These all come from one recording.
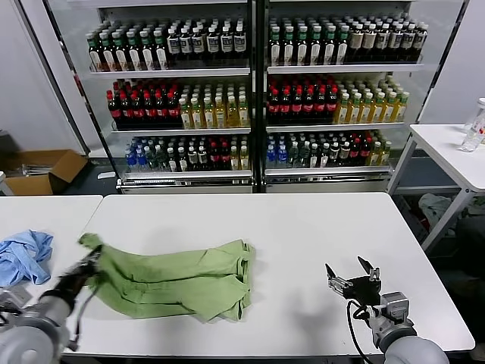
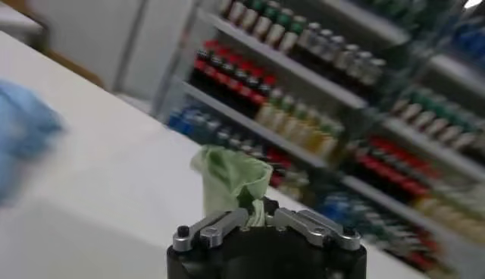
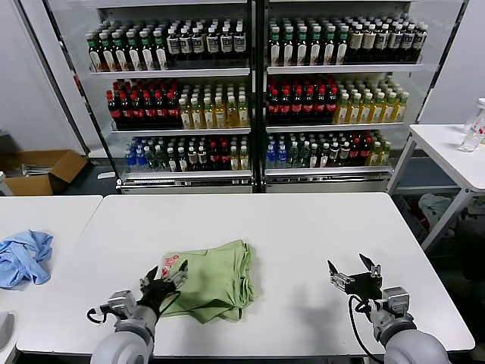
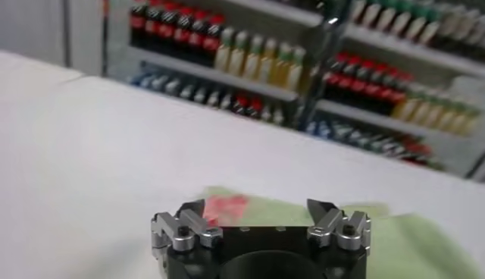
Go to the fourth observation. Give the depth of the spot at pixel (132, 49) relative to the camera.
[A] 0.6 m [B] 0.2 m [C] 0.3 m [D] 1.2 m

D

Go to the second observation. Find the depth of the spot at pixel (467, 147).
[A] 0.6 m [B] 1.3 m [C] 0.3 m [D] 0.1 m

B

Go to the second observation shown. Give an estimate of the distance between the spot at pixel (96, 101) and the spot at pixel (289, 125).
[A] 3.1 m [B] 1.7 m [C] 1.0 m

C

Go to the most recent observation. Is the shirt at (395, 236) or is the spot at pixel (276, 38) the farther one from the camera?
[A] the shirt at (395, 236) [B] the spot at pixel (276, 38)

B

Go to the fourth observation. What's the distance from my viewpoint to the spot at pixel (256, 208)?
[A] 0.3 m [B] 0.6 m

A

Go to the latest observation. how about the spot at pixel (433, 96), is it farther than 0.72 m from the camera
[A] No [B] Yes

B

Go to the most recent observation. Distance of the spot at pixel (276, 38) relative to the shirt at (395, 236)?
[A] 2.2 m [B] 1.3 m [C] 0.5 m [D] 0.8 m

B

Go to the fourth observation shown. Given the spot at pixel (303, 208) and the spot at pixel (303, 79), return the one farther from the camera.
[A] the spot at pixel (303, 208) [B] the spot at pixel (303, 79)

B

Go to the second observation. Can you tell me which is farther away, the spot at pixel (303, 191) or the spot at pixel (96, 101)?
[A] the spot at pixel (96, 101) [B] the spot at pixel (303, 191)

B

